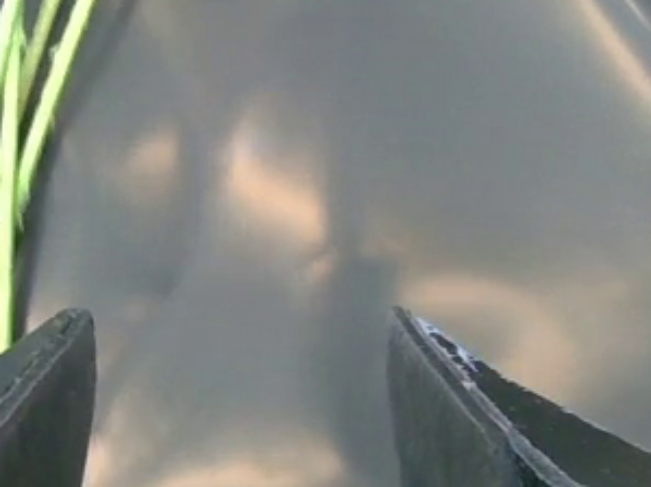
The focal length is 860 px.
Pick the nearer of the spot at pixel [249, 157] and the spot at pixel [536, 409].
The closer one is the spot at pixel [536, 409].
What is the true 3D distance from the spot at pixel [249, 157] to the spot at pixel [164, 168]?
Somewhere around 1.1 inches.
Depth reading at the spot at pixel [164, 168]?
Roughly 10.6 inches.
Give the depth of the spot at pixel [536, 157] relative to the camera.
About 10.6 inches from the camera.
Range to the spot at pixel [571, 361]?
Around 10.8 inches.
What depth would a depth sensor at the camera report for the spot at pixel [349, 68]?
That's 10.6 inches.
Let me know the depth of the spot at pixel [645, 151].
Close to 10.6 inches.
